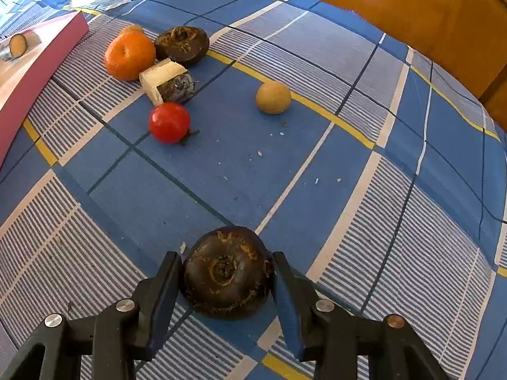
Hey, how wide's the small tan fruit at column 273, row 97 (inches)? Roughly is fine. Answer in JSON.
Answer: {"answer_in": 1}
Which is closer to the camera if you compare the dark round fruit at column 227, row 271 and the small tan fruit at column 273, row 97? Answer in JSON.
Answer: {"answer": "dark round fruit"}
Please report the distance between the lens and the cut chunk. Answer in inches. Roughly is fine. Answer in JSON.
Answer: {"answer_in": 6}
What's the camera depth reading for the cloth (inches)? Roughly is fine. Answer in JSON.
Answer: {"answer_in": 7}
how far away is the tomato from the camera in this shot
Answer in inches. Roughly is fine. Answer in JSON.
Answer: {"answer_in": 6}
